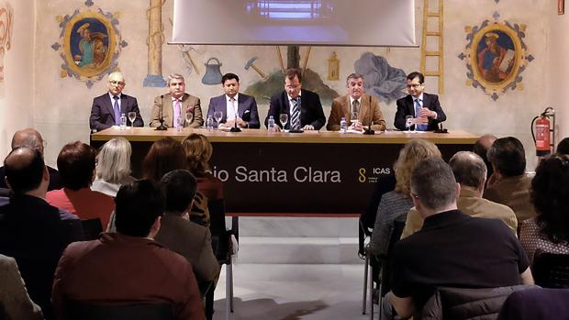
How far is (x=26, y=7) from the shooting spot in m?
10.4

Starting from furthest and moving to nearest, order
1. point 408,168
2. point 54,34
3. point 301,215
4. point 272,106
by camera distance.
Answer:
point 54,34 > point 272,106 > point 301,215 > point 408,168

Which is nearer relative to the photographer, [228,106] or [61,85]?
[228,106]

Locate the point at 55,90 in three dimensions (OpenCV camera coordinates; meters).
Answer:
(-2.82, -0.86, 10.75)

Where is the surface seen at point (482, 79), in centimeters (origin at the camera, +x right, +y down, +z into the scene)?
(248, -101, 1097)

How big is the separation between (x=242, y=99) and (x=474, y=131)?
11.0 feet

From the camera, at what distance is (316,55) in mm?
10727

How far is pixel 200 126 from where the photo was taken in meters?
8.65

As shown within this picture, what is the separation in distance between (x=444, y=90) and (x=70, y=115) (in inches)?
183

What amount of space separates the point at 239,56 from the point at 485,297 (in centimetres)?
817

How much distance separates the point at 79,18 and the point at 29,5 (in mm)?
601

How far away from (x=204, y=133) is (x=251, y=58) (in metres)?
3.32

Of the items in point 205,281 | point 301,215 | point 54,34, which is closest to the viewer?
point 205,281

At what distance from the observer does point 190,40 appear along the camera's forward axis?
9.80 m

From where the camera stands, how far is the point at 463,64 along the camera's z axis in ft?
35.9

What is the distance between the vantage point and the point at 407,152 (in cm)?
475

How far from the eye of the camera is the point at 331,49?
10750 mm

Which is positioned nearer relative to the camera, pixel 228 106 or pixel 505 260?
pixel 505 260

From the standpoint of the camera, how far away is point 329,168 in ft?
24.3

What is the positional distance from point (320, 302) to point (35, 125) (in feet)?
19.5

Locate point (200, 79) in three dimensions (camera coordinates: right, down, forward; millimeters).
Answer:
(-1030, -991, 10719)

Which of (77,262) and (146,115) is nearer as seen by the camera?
(77,262)

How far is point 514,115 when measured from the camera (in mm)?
11000
